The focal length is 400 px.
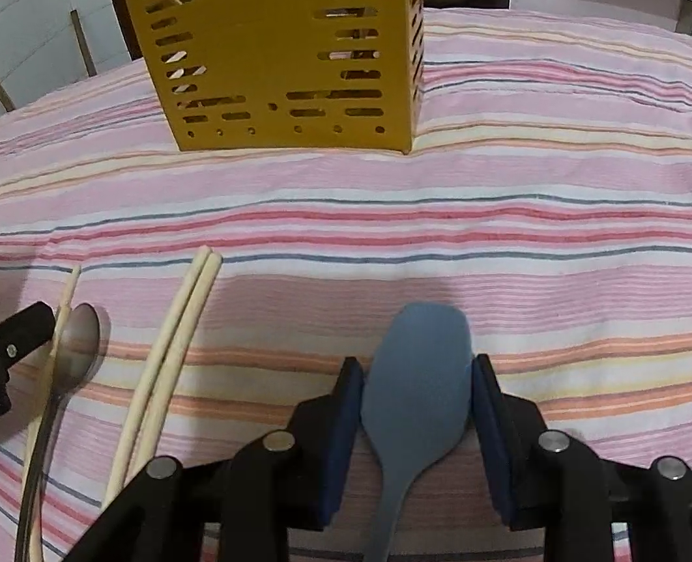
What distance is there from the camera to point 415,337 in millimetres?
122

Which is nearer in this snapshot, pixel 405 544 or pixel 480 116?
pixel 405 544

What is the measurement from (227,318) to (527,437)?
0.375ft

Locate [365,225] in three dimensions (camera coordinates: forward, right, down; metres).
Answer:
(0.165, 0.008, -0.023)

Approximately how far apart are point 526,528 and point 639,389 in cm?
7.7

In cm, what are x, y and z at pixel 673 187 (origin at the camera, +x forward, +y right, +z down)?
(14.8, 16.2, -4.6)

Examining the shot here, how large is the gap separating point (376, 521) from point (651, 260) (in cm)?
14.2

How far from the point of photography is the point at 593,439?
0.099 meters

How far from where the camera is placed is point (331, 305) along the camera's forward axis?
14.6cm

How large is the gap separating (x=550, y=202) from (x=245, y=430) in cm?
15.2

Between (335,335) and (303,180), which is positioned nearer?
(335,335)

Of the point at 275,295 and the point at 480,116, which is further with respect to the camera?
the point at 480,116

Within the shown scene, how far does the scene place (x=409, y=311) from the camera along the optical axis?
0.128 meters

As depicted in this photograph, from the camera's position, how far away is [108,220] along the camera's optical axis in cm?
20.2

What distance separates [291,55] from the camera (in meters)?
0.170

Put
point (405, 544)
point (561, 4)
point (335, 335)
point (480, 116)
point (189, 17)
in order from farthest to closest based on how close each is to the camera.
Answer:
point (561, 4) > point (480, 116) > point (189, 17) > point (335, 335) > point (405, 544)

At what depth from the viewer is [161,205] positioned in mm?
199

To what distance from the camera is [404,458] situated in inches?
4.16

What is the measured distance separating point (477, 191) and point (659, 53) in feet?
0.929

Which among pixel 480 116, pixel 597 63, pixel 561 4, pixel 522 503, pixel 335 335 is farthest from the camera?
pixel 561 4

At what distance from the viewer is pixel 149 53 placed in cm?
18.1

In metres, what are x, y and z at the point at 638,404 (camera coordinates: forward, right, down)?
(0.101, 0.093, 0.042)

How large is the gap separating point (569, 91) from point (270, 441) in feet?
0.839
